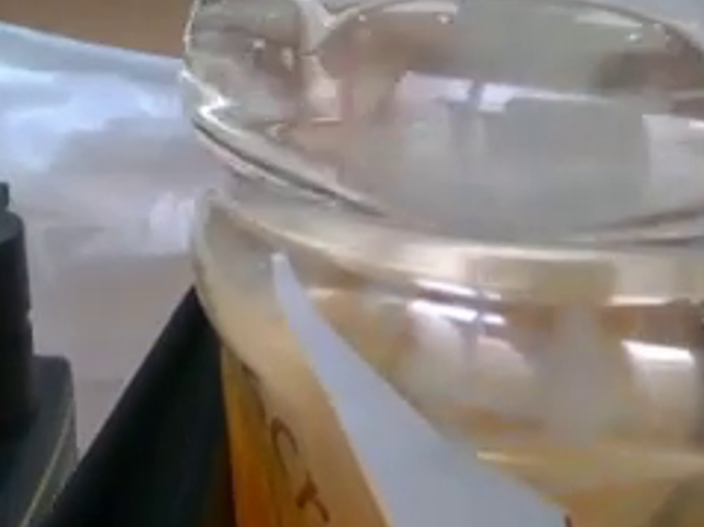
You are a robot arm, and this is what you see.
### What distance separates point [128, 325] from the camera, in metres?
about 0.238 m

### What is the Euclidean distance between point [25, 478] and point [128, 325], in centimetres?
about 7.3 cm

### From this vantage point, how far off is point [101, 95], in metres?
about 0.207 m

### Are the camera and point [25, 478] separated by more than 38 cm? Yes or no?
no

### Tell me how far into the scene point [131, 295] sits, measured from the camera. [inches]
about 9.2 in

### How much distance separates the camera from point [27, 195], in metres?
about 0.208 m

